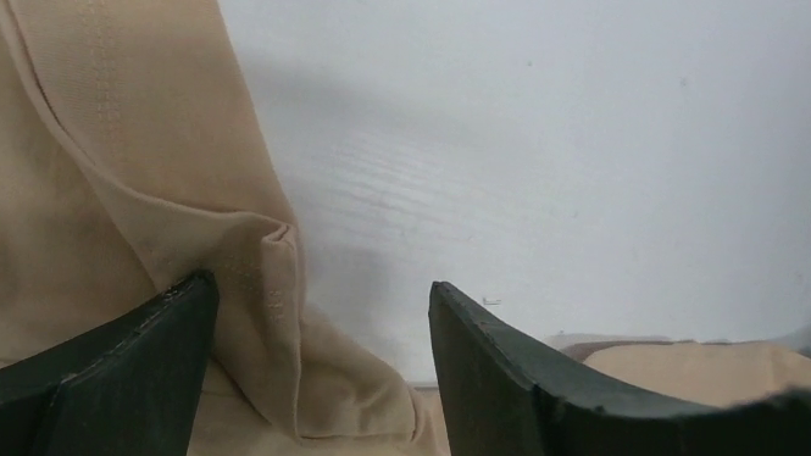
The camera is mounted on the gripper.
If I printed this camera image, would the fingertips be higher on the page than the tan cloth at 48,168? No.
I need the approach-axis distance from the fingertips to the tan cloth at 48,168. 0.009 m in the pointing direction.
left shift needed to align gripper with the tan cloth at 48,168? Yes
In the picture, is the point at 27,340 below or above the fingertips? In the picture, the point at 27,340 is below the fingertips.
